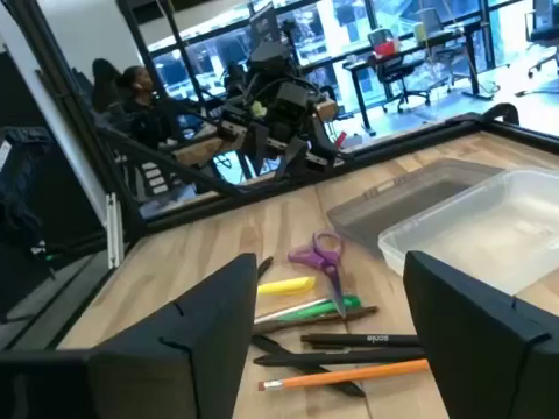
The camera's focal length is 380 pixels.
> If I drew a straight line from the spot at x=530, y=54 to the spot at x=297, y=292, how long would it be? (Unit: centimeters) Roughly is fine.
About 478 cm.
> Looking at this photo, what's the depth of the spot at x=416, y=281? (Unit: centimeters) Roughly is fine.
About 10 cm.
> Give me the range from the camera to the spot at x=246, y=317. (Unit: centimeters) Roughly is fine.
About 9 cm.
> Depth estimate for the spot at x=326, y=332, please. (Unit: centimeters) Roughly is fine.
About 35 cm.
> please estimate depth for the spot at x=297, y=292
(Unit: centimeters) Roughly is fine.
About 43 cm.
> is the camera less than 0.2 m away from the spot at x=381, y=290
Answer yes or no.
No.
